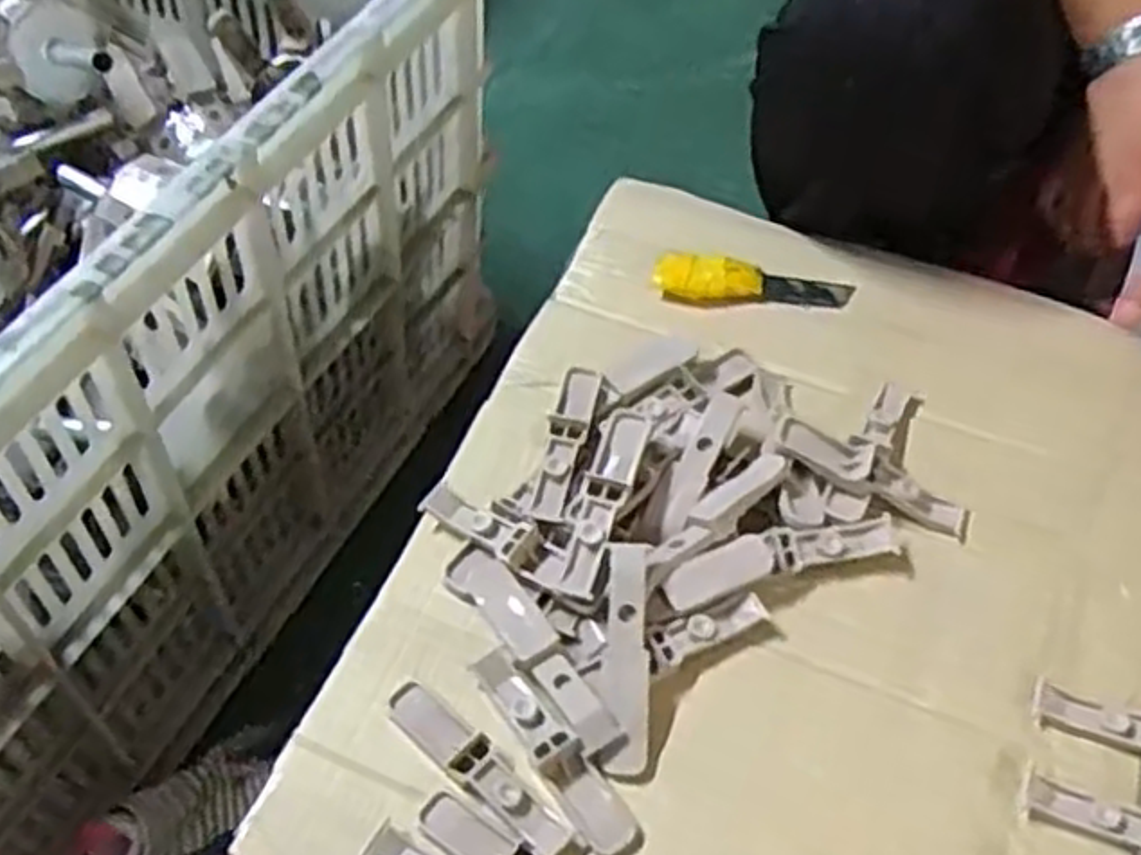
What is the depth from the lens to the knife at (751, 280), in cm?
63.0
